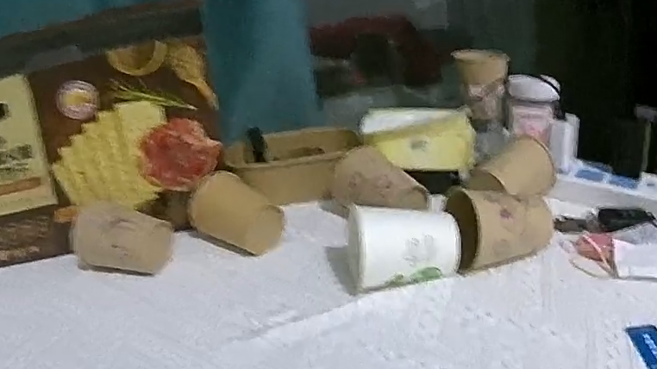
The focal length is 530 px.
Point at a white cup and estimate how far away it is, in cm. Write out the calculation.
Location: (393, 246)
Endpoints: (403, 284), (405, 211)
Span in the image = sqrt((405 - 403)^2 + (284 - 211)^2) = 73 px
True span: about 6.0 cm
Distance = focal length * true span / span in the image = 530 * 6.0 / 73 = 43.6 cm
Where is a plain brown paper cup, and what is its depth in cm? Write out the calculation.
Location: (230, 211)
Endpoints: (196, 188), (275, 245)
Span in the image = sqrt((275 - 196)^2 + (245 - 188)^2) = 97 px
True span: about 10.2 cm
Distance = focal length * true span / span in the image = 530 * 10.2 / 97 = 55.7 cm
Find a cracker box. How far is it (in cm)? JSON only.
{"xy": [53, 121], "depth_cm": 50.6}
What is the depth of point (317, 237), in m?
0.55
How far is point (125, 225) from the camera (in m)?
0.49
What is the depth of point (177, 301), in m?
0.47
